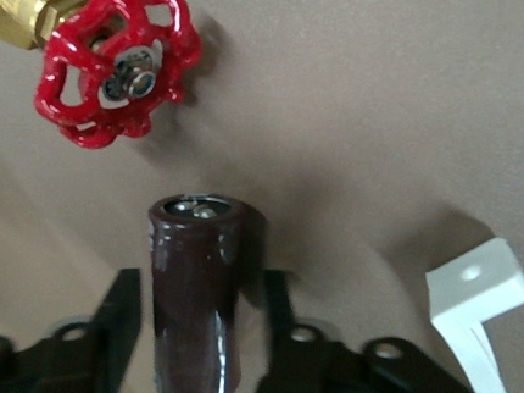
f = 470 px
Query: To get the red valve out of the picture by the longest sideways route, do I slide it right or left?
Result: right
Query: If the photo is trimmed a little at a time from the top, which of the red valve or the brown capacitor gets cut off first?
Result: the red valve
